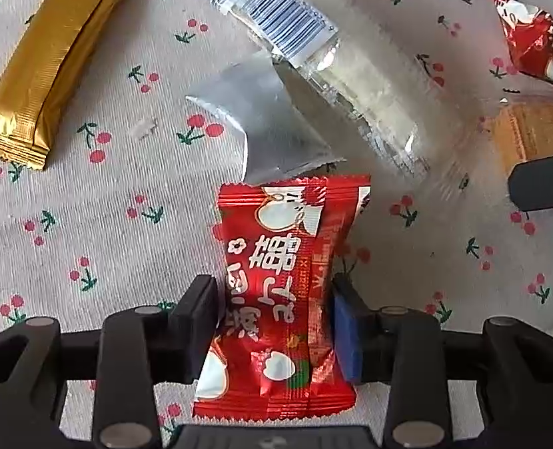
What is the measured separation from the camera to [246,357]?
135 millimetres

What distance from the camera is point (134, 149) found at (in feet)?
0.58

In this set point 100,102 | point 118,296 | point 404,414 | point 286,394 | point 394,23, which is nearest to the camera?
point 404,414

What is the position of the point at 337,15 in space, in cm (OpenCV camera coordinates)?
(2.2, -7.3, 16.3)

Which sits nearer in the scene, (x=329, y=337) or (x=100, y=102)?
(x=329, y=337)

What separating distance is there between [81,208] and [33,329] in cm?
8.8

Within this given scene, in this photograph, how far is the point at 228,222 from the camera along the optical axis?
140 millimetres

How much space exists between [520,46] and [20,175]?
225 mm

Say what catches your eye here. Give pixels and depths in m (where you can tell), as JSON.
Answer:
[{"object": "gold bar", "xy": [56, 69], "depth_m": 0.172}, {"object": "clear rice-cracker pack", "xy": [329, 62]}, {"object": "silver sachet", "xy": [269, 116], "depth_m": 0.166}, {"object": "red snack packet", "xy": [282, 289], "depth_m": 0.138}]

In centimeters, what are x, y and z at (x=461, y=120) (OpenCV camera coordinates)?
(8.1, -4.4, 20.2)

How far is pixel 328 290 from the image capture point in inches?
5.45

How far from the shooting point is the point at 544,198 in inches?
5.65

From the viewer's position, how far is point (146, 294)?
0.534 feet

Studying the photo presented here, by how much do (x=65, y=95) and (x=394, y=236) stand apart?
13.8 centimetres

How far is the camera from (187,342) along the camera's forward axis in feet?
0.33

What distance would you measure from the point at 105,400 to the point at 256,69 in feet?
0.46

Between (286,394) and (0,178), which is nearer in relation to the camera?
(286,394)

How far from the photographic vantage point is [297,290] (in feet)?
0.45
